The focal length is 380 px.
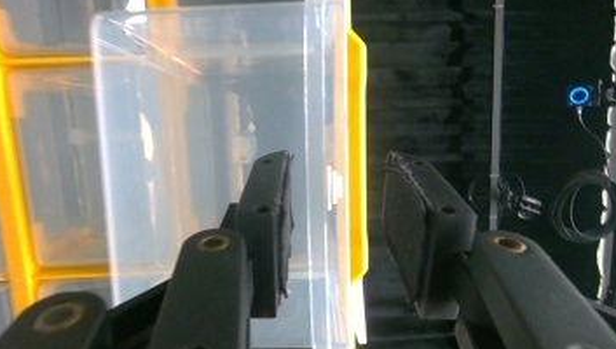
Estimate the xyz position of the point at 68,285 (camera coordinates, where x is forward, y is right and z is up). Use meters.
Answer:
(0.224, -0.142, -0.066)

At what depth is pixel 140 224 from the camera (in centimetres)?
21.2

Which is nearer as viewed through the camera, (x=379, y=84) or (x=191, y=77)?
(x=191, y=77)

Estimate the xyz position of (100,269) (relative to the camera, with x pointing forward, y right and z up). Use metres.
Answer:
(0.225, -0.124, -0.057)

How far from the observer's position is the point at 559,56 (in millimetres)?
2109

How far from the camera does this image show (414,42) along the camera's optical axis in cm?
210.0

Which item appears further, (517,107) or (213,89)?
(517,107)

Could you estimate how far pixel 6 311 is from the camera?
21.7 cm

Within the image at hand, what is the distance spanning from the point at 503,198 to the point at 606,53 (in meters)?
1.011

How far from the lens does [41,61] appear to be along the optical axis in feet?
0.670

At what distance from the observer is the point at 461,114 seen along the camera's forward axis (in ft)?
6.963

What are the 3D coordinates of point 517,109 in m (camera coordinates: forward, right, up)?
(2.112, 1.173, 0.367)

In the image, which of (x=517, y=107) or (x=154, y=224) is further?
(x=517, y=107)

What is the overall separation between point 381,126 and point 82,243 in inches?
79.37

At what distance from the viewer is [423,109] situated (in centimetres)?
212.5

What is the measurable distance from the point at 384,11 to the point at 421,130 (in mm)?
690

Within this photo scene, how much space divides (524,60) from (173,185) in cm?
238.3

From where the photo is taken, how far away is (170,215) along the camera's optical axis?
0.213m

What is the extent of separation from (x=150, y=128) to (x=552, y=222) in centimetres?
145.9

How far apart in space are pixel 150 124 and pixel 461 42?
88.36 inches

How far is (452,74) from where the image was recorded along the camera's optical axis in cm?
211.4
